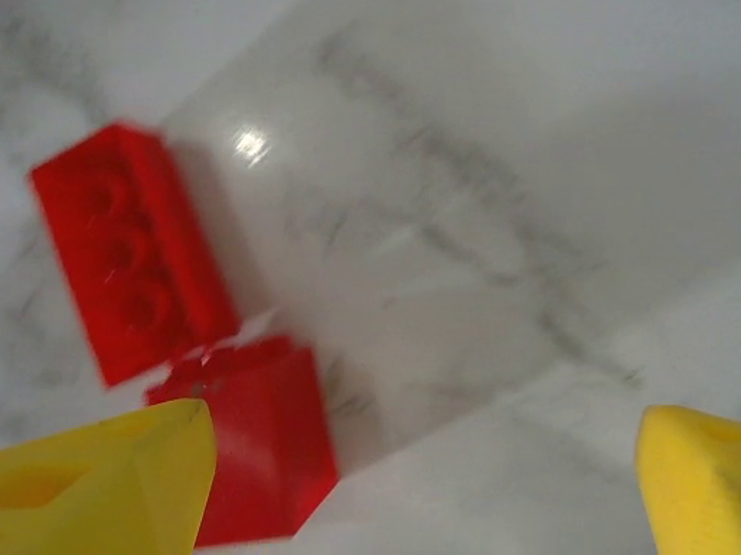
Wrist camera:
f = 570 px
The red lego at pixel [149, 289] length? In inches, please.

About 2.5 inches.

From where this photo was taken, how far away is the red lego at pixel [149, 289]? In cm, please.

The red lego at pixel [149, 289] sits about 14.5 centimetres away.

